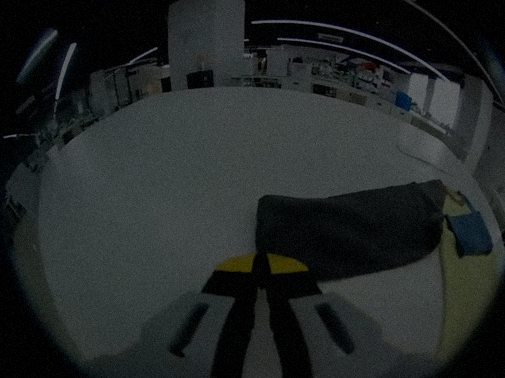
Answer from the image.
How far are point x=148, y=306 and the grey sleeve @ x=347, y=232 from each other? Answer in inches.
They're about 7.9 in apart.
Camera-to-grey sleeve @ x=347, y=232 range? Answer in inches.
Around 5.9 in.
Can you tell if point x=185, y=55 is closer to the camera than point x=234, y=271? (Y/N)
N
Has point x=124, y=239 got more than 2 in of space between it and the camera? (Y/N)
Y
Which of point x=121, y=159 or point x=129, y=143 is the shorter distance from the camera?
Point x=121, y=159 sits closer.
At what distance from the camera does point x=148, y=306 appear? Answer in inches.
The camera is 3.4 in from point x=148, y=306.
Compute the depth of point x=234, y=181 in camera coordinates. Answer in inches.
About 8.7 in from the camera.
